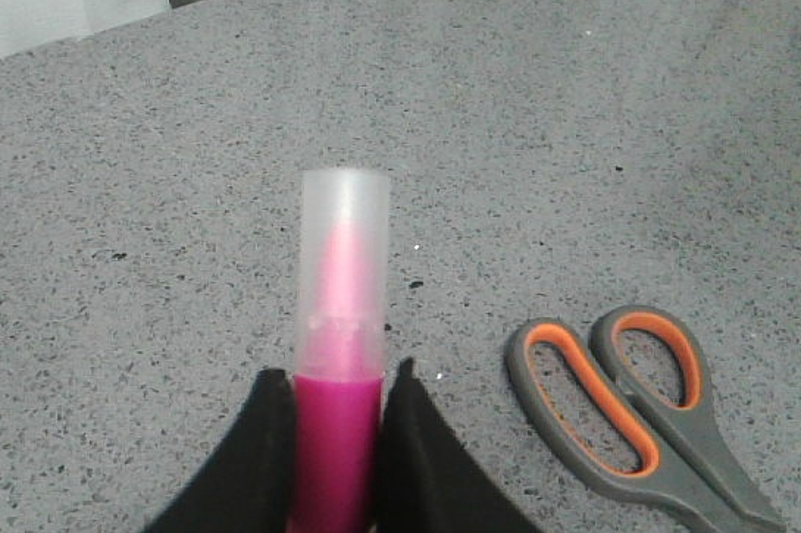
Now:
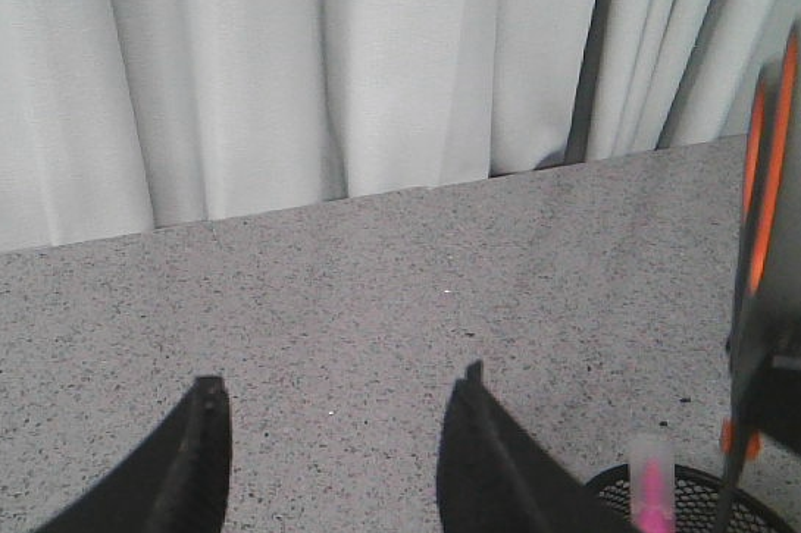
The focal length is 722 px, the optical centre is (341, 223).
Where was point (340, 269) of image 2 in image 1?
out of view
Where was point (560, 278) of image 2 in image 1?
[258, 140]
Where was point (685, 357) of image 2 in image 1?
[417, 221]
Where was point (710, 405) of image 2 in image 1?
[447, 284]
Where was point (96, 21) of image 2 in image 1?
out of view
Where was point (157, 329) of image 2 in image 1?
out of view
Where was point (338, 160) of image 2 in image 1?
out of view
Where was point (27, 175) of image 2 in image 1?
out of view
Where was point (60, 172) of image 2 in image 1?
out of view
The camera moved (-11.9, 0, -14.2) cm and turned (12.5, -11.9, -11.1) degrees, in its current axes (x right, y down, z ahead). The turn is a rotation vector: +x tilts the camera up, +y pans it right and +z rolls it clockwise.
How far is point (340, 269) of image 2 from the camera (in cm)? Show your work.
In image 1: out of view, so can't triangulate
Depth ≈ 50.4 cm
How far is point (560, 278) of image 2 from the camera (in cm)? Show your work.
In image 1: (258, 140)
Lens distortion: small
With the camera's turn undone = (258, 140) rotated by (-12.5, 11.9, 11.1) degrees = (410, 298)
Parallax in x = 410 - 560 = -150 px
Pixels from centre = 410 - 341 = 69 px
Depth = (focal length · move right - pixels from centre · move ahead) / parallax = (722 · (-11.9) - 69 · (-14.2)) / (-150) = (-8591.8 - (-979.8)) / (-150) = -7612 / (-150) = 50.7 cm
